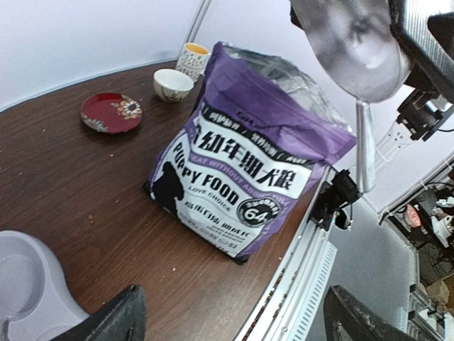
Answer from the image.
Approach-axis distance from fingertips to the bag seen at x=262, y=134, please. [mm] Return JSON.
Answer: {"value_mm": 197}
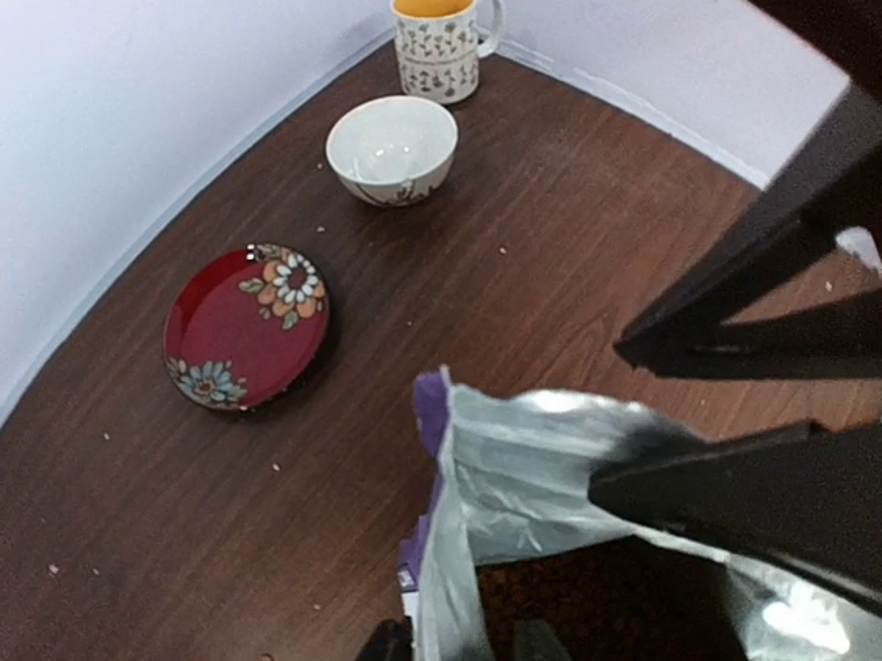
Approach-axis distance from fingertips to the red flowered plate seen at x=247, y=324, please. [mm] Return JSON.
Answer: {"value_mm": 347}
